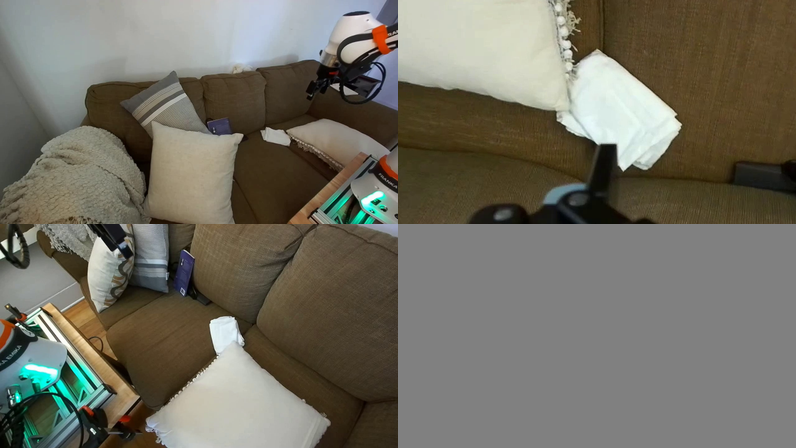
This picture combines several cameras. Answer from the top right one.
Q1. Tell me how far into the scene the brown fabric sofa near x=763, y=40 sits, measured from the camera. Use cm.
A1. Depth: 59.5cm.

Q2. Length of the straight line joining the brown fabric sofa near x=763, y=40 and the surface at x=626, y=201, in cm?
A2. It's about 33.3cm.

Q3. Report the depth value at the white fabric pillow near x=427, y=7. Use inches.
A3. Looks like 23.7in.

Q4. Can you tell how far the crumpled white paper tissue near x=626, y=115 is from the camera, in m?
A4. Maybe 0.689m.

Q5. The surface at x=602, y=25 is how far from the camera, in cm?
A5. 67.8cm from the camera.

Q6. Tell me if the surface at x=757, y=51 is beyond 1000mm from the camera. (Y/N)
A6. N

